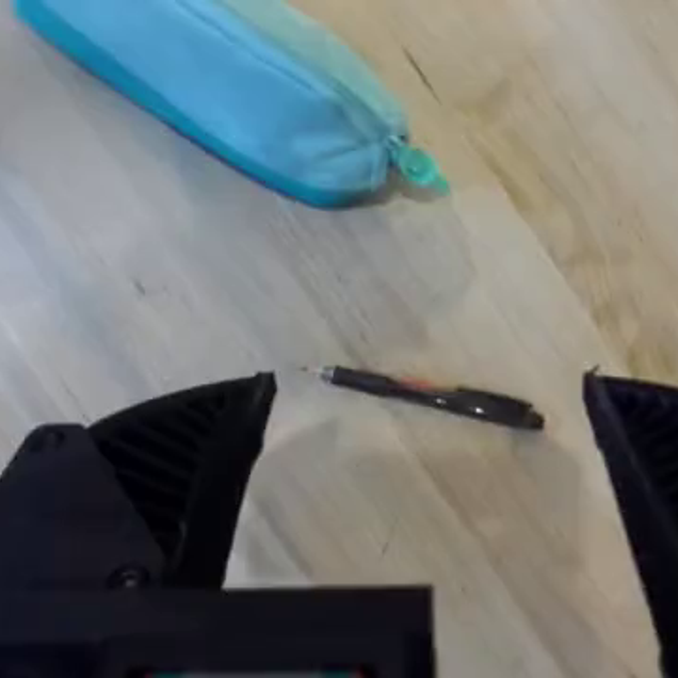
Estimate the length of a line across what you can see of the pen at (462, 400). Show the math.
Actual span ≈ 13.3 cm
Edge pixels: (322, 367), (543, 419)
Apparent span = √((543 - 322)² + (419 - 367)²) = 227 px
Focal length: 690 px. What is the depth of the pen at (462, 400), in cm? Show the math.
Depth = focal length · actual span / apparent span = 690 · 13.3 / 227 = 40.4 cm
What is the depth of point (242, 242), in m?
0.401
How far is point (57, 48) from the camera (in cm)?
39.3
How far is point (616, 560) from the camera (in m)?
0.414
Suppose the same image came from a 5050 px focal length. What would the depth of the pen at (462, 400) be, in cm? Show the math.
Depth = focal length · actual span / apparent span = 5050 · 13.3 / 227 = 295.9 cm
